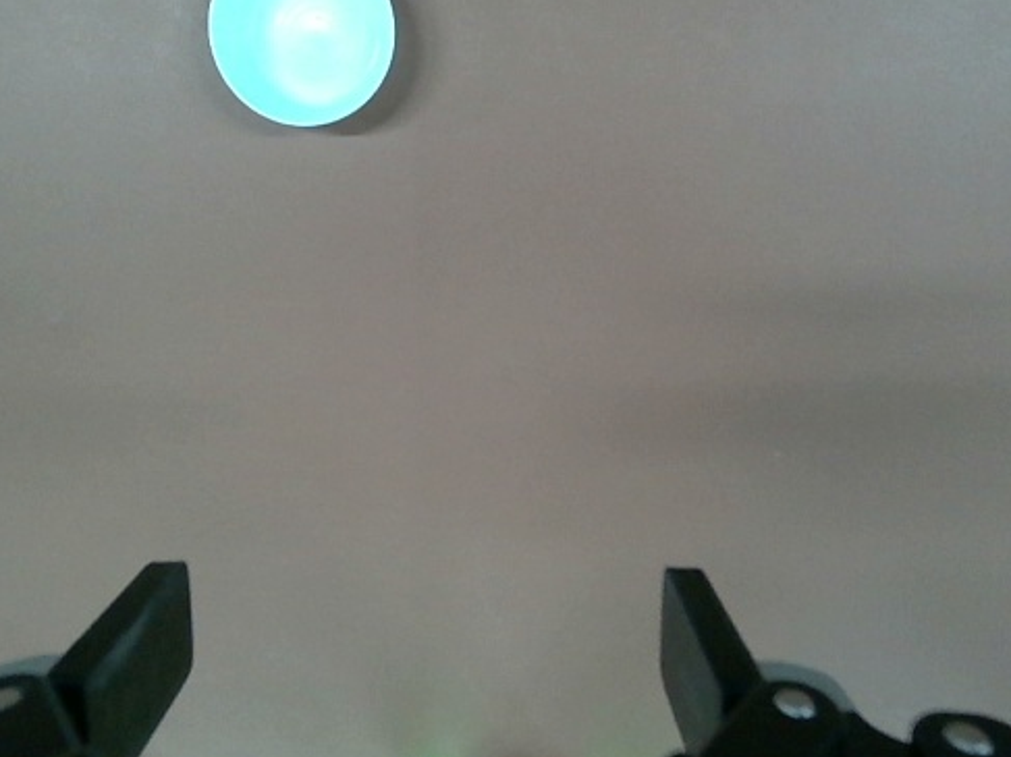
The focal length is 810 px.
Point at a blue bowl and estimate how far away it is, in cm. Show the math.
Pixel: (304, 27)
Edge pixels: (208, 29), (395, 29)
Apparent size = 395 - 208 = 187 px
Actual size ≈ 12.1 cm
Distance from the camera = focal length · actual size / apparent size = 810 · 12.1 / 187 = 52.4 cm
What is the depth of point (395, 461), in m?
0.625
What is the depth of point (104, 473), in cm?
63.4
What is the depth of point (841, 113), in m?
0.557
